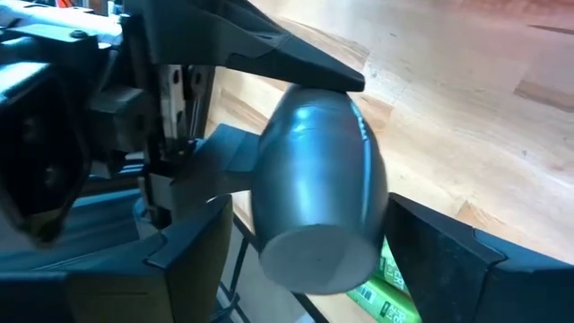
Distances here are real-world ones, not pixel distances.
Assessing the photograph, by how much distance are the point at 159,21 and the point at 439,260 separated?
107 mm

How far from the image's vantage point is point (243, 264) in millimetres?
2189

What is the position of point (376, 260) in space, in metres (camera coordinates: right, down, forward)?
(0.023, 0.026, 0.075)

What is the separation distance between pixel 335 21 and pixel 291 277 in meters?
0.30

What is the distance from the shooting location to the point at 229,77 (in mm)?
482

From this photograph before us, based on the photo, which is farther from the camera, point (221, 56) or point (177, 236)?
point (221, 56)

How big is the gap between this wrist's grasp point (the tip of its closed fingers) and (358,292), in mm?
230

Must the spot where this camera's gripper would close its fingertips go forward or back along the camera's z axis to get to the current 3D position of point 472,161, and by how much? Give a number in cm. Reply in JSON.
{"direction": "forward", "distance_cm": 12.4}

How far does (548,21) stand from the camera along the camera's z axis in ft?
0.63

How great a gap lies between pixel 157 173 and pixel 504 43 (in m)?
0.25

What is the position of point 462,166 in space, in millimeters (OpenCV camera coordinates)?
(145, 4, 239)

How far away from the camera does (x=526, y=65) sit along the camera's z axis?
20.2cm

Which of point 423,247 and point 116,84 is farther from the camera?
point 116,84

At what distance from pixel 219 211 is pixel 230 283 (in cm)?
252.1

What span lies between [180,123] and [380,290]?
0.820ft

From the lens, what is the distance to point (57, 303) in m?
0.04

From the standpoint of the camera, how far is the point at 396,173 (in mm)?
283

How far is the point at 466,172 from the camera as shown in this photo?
9.34 inches

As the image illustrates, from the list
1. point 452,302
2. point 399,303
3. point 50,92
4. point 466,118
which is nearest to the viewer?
point 452,302

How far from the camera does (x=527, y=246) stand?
8.37 inches

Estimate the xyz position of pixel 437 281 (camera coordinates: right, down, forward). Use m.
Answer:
(0.039, 0.031, 0.075)

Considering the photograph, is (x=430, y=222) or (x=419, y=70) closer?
(x=430, y=222)

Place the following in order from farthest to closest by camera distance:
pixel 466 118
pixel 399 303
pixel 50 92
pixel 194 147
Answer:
pixel 399 303, pixel 466 118, pixel 194 147, pixel 50 92

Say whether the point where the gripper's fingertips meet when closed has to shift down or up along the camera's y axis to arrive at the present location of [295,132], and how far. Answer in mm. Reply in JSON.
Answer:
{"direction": "up", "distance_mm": 27}

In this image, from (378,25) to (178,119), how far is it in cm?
22.9

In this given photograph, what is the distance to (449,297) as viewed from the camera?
70 mm

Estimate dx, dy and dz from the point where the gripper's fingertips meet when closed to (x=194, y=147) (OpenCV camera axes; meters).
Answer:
(-0.059, -0.026, 0.043)
